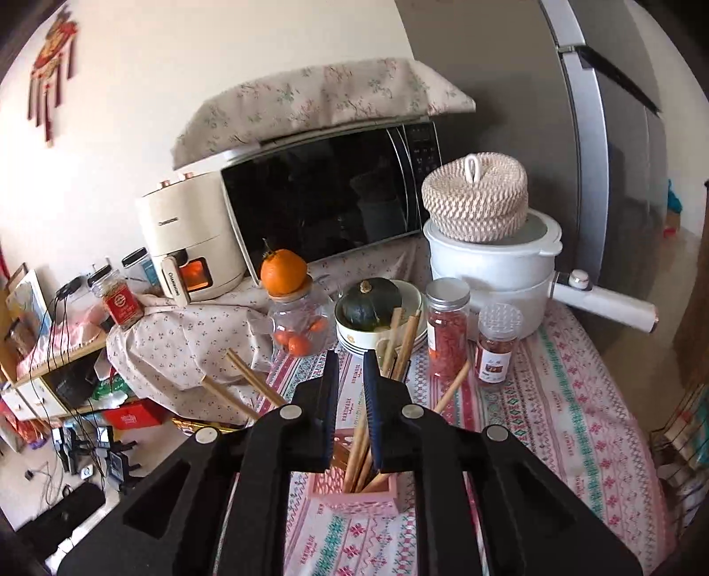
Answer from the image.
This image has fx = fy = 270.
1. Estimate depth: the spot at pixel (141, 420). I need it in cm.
~72.9 centimeters
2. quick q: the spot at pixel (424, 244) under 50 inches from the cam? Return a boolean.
true
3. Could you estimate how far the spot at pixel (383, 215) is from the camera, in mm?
~560 millimeters
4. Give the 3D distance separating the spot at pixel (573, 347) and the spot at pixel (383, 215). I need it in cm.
~45.5 centimeters
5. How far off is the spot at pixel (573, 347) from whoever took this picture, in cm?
~34.1 centimeters
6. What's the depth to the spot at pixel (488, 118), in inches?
~20.0 inches
